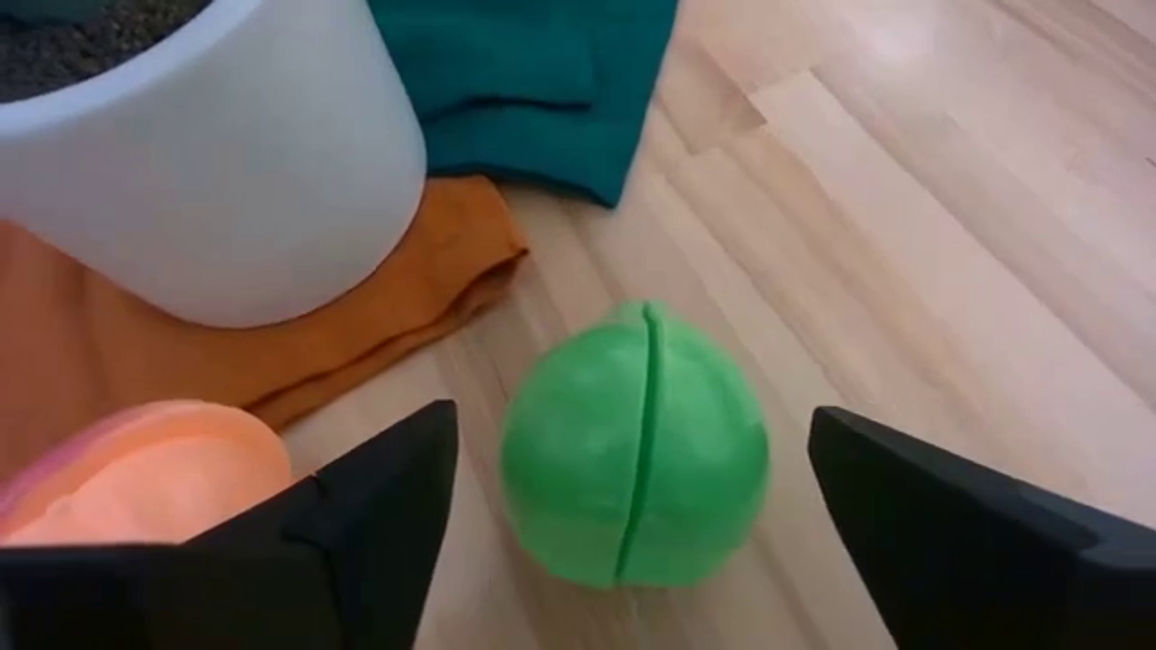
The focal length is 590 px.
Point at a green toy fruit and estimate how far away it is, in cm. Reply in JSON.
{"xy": [631, 472], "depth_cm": 8.9}
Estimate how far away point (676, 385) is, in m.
0.093
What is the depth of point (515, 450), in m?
0.101
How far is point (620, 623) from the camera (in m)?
0.120
